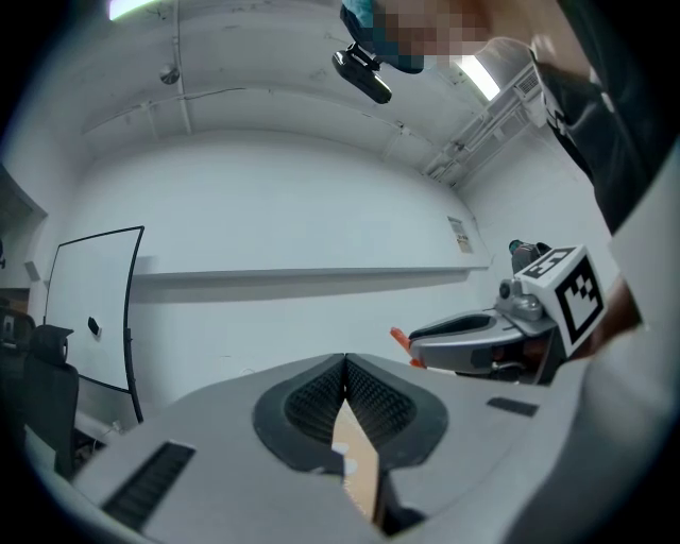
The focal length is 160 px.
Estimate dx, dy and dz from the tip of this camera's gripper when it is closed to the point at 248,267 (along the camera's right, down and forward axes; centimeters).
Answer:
(-52.5, -8.6, 71.8)

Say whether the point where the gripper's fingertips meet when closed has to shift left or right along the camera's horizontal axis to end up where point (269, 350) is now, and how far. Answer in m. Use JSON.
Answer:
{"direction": "left", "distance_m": 0.432}

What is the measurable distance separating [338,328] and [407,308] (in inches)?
24.62

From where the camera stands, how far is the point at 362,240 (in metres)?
1.151

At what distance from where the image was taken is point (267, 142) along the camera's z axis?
117.3 cm

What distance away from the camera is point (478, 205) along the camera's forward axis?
1966 millimetres

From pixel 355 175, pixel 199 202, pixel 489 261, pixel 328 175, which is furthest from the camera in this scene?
pixel 489 261

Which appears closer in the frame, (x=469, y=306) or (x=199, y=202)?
(x=199, y=202)

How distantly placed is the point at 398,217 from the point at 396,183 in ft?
1.714

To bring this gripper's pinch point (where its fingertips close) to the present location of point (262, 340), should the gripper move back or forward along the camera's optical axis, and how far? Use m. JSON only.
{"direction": "forward", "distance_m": 0.755}

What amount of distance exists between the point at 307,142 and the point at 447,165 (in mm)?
1959

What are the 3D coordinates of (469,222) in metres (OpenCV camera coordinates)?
(1.981, -0.776, 2.018)

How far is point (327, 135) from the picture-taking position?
4.679 ft

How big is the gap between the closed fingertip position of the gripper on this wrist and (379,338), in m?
1.122

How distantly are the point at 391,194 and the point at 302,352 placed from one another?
1.572m

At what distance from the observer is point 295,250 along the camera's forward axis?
956mm

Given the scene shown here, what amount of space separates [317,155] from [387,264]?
1.197m

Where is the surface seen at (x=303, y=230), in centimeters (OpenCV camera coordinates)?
(-24.2, -28.2, 101.7)

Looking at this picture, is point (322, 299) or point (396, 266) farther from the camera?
point (396, 266)

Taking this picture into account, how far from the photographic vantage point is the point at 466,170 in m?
1.892

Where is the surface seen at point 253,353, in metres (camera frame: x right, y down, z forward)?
(-0.514, 0.477, 0.824)

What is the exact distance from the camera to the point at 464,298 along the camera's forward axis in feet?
5.246

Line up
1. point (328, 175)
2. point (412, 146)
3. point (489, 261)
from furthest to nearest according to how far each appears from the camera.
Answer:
point (489, 261) > point (412, 146) > point (328, 175)

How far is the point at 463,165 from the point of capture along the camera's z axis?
1798 millimetres

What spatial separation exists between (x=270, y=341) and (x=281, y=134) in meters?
1.873

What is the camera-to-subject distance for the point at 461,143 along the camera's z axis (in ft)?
4.428

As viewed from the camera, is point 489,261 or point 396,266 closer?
point 396,266
